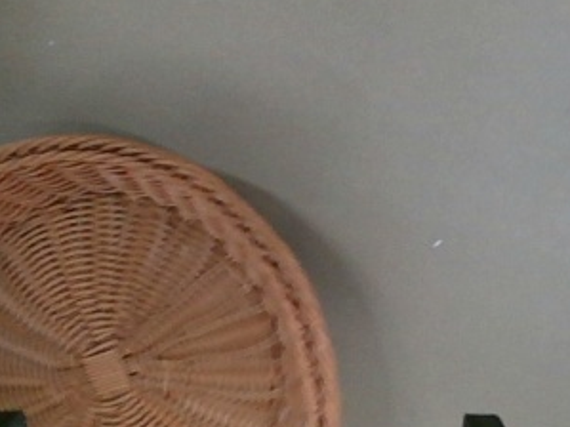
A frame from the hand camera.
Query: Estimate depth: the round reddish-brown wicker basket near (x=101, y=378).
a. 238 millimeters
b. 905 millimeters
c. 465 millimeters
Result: c.
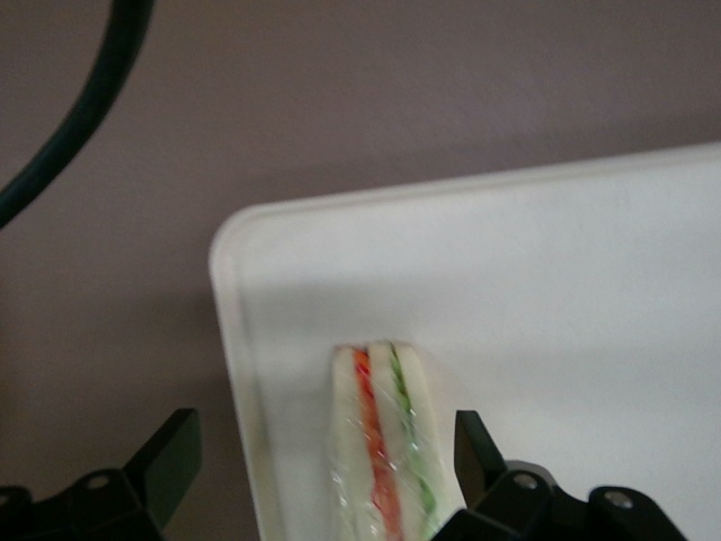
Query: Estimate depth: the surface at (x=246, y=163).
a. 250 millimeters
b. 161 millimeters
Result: a.
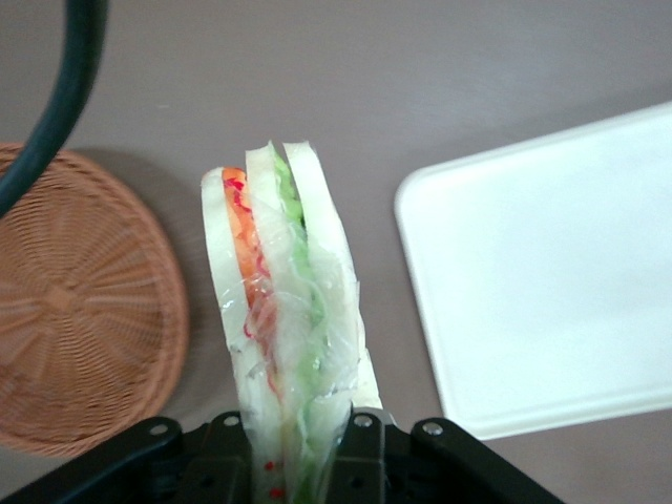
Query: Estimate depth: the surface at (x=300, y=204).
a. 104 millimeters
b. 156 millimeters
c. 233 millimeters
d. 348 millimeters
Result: b.
